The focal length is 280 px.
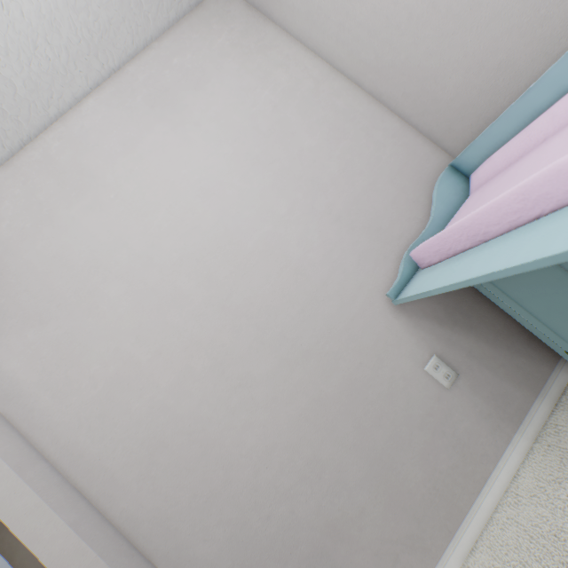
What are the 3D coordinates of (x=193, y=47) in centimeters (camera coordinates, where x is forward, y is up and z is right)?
(144, 120, -46)

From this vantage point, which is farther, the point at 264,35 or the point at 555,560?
the point at 264,35

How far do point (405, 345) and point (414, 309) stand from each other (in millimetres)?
165

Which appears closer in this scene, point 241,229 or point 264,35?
point 241,229

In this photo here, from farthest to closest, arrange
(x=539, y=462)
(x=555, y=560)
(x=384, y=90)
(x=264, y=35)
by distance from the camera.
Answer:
(x=264, y=35) → (x=384, y=90) → (x=539, y=462) → (x=555, y=560)

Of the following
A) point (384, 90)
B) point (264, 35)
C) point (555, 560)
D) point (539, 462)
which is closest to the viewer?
point (555, 560)

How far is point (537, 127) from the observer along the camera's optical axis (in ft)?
2.90

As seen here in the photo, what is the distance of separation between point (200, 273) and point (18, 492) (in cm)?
93

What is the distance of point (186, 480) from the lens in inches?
42.4

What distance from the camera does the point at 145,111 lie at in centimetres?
135

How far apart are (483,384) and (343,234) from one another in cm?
88

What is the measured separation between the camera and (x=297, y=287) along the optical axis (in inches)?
48.8

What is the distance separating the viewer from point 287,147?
4.46 feet

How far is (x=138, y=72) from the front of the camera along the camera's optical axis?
139cm

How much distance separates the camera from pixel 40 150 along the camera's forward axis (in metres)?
1.29

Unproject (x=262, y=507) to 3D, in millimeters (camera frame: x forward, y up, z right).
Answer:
(1073, -844, -82)

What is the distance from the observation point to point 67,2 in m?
1.07

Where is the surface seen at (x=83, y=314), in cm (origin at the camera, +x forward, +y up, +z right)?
(117, -13, -82)

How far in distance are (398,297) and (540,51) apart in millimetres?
906

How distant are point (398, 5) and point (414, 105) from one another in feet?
1.24

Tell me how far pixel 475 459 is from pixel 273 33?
220 centimetres

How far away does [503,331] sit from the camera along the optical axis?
4.11ft

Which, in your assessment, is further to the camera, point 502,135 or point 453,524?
point 453,524
